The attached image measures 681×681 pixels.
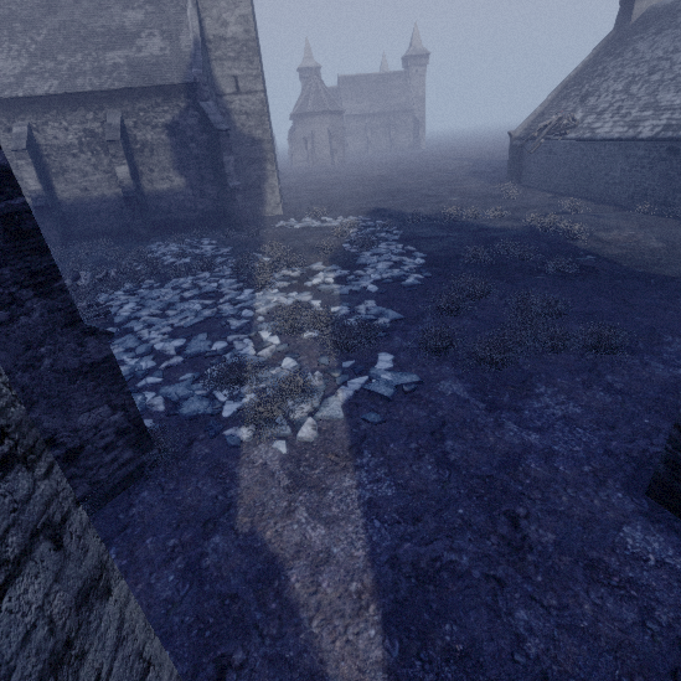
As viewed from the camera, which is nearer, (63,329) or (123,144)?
(63,329)

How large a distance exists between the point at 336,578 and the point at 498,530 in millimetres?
1877

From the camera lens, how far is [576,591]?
3.89 meters

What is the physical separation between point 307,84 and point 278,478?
7099 cm

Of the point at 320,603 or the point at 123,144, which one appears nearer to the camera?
the point at 320,603

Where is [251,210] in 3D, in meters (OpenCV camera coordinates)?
(-5.41, -7.94, 23.95)

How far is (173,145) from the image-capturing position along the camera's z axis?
65.1 feet

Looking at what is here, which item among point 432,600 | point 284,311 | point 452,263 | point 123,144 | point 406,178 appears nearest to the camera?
point 432,600

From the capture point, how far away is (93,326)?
480cm

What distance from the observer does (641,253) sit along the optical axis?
40.1ft

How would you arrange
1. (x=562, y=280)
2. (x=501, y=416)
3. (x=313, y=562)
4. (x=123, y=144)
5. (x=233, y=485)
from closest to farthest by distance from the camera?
1. (x=313, y=562)
2. (x=233, y=485)
3. (x=501, y=416)
4. (x=562, y=280)
5. (x=123, y=144)

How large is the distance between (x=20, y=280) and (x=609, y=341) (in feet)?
29.0

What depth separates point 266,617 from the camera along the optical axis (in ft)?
13.0

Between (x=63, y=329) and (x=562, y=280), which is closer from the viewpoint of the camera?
(x=63, y=329)

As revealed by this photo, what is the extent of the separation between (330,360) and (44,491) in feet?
21.1

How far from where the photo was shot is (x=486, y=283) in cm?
1001

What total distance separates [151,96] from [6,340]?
19.6 metres

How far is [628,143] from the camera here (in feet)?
57.7

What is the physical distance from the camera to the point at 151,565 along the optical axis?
4.55m

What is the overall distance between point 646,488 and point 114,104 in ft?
78.8

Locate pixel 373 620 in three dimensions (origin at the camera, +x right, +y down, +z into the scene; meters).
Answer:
(0.32, 2.66, 3.83)

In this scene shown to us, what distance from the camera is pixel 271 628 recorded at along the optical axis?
3864mm

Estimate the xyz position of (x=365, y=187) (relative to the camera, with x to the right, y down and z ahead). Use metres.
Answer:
(2.03, -12.45, 31.96)
